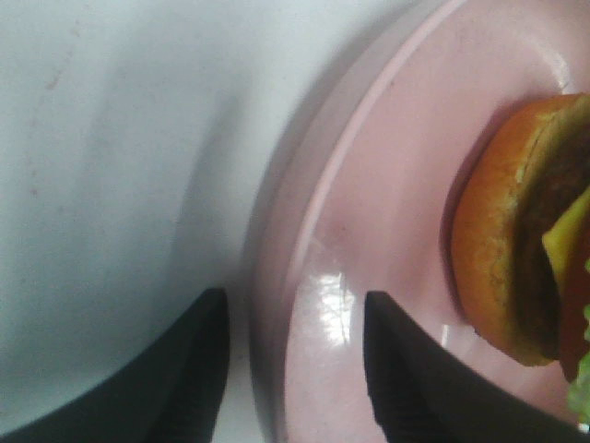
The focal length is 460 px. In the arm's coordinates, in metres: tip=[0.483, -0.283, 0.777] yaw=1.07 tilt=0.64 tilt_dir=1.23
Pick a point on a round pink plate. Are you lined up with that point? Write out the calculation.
Round pink plate: at (388, 176)
Spot straight below the gripper: (267, 303)
Gap right in the image ~ 0.048 m
Gap up in the image ~ 0.031 m
Image right, in the arm's axes = (cos(yaw), sin(yaw)) = (cos(1.07), sin(1.07)) = (0.480, 0.877)
Image up, in the arm's axes = (-sin(yaw), cos(yaw)) = (-0.877, 0.480)
Move = gap right * image right + gap up * image up = 0.048 * (0.480, 0.877) + 0.031 * (-0.877, 0.480) = (-0.004, 0.057) m
New position = tip + move = (0.483, -0.283) + (-0.004, 0.057) = (0.479, -0.226) m
Distance to move = sqrt((-0.004)**2 + 0.057**2) = 0.057 m
Lined up (within 0.02 m)? 0.057 >= 0.02, so no
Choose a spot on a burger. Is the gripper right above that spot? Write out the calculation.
Burger: at (516, 248)
Spot straight below the gripper: (267, 303)
Gap right in the image ~ 0.077 m
Gap up in the image ~ 0.009 m
Image right, in the arm's axes = (cos(yaw), sin(yaw)) = (cos(1.07), sin(1.07)) = (0.480, 0.877)
Image up, in the arm's axes = (-sin(yaw), cos(yaw)) = (-0.877, 0.480)
Move = gap right * image right + gap up * image up = 0.077 * (0.480, 0.877) + 0.009 * (-0.877, 0.480) = (0.029, 0.072) m
New position = tip + move = (0.483, -0.283) + (0.029, 0.072) = (0.512, -0.211) m
Distance to move = sqrt(0.029**2 + 0.072**2) = 0.078 m
Lined up (within 0.02 m)? 0.078 >= 0.02, so no
